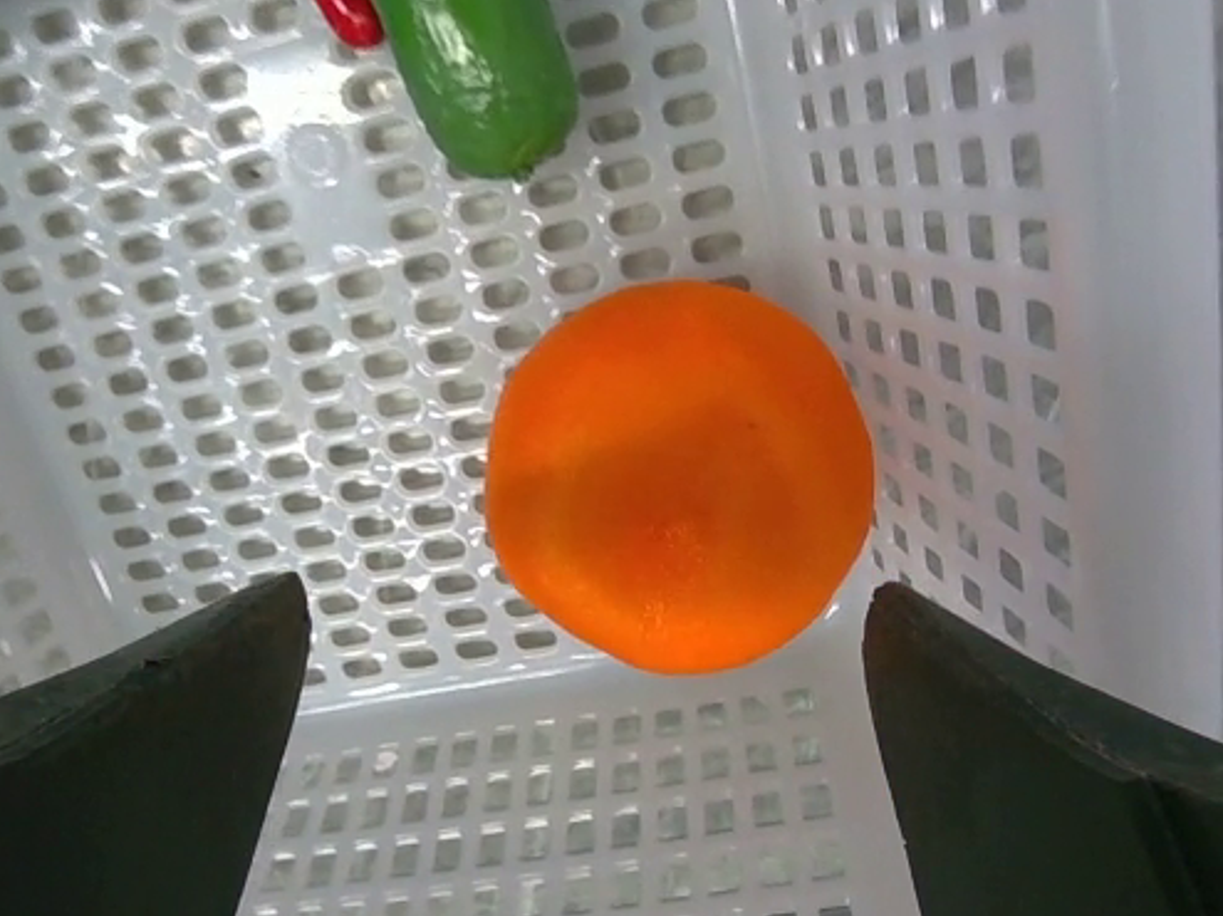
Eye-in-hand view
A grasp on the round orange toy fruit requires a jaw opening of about 0.072 m.
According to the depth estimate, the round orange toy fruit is 0.164 m from the camera.
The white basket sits 0.225 m from the camera.
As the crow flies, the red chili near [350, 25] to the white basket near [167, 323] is 0.081 m.
